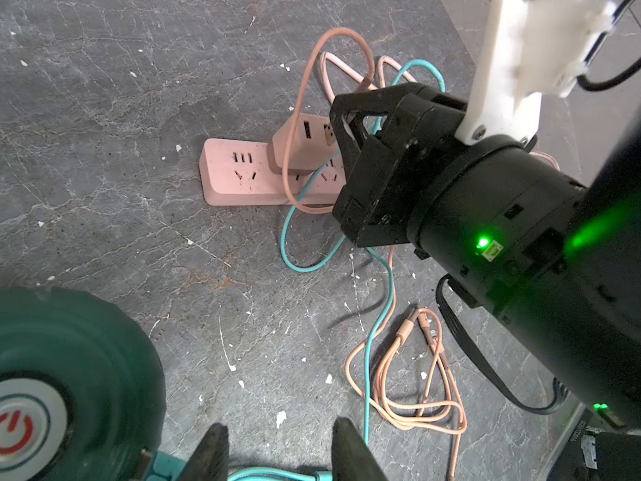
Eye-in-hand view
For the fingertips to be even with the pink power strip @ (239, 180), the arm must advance 18.5 cm.
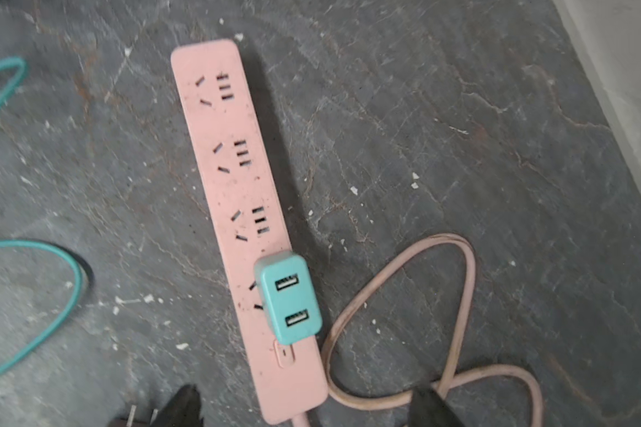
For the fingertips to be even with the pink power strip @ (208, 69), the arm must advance 18.0 cm.
